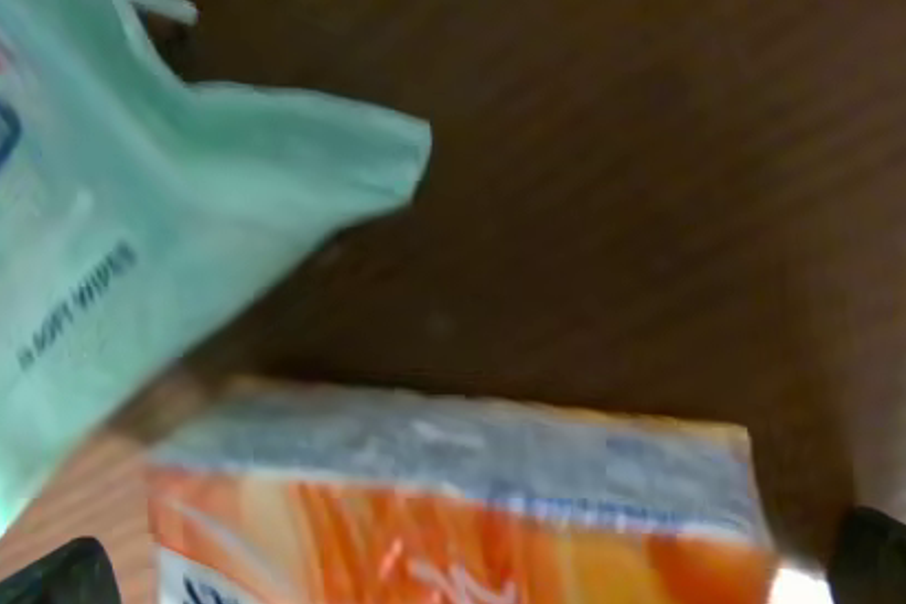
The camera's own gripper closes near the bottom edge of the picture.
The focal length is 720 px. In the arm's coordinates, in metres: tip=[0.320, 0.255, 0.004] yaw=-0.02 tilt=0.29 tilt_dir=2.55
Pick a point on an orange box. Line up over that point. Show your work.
Orange box: at (422, 530)
Going straight down, the gripper lands at: (457, 590)
Error right in the picture ≈ 0.000 m
Error up in the picture ≈ 0.017 m
Picture right, in the arm's axes = (cos(yaw), sin(yaw)) = (cos(-0.02), sin(-0.02)) = (1.000, -0.020)
Picture up, in the arm's axes = (-sin(yaw), cos(yaw)) = (0.020, 1.000)
Move = error right × picture right + error up × picture up = 0.000 × (1.000, -0.020) + 0.017 × (0.020, 1.000) = (0.000, 0.017) m
Goal = tip + move = (0.320, 0.255) + (0.000, 0.017) = (0.320, 0.272) m
Length of the move = √(0.000² + 0.017²) = 0.017 m
Lined up before moving (within 0.02 m)? 0.017 < 0.02, so yes
